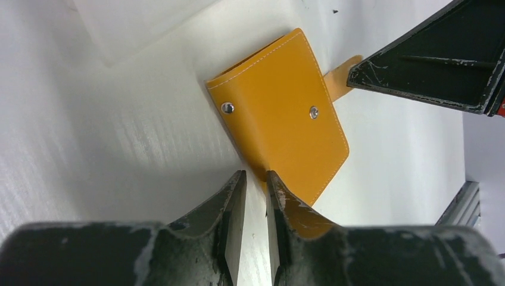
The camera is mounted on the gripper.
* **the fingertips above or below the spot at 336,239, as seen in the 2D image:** above
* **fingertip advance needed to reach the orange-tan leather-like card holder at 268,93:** 0.032 m
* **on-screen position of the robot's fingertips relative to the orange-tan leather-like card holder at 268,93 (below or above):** below
